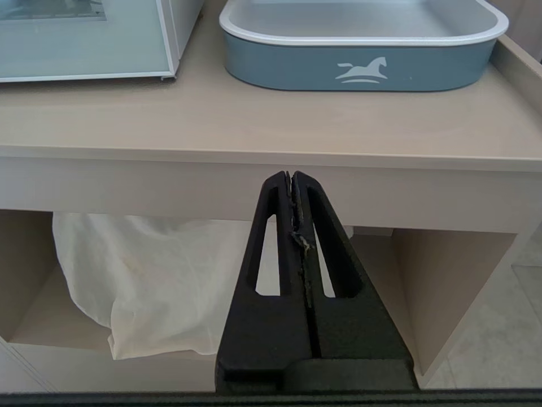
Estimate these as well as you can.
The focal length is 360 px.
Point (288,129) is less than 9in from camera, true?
nope

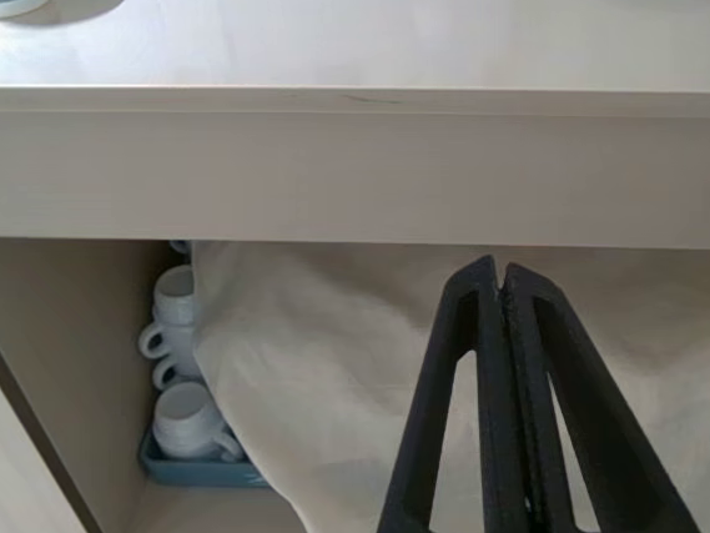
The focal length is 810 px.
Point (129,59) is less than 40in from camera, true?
yep

